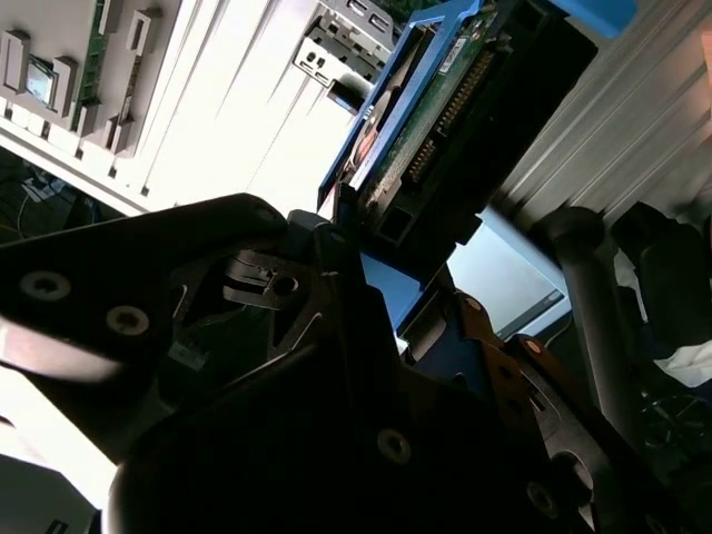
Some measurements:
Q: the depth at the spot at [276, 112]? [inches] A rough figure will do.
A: 18
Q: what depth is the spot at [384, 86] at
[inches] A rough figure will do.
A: 8
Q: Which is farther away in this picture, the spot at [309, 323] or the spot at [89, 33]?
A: spot at [89, 33]
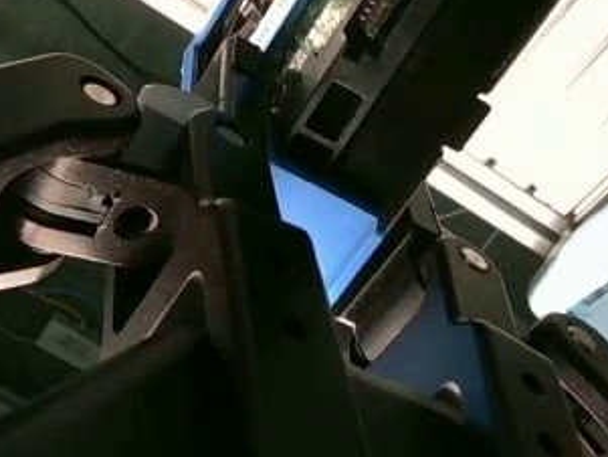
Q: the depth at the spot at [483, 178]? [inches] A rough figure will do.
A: 24
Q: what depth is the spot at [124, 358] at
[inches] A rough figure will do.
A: 3
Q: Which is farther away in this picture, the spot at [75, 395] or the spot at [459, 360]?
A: spot at [459, 360]
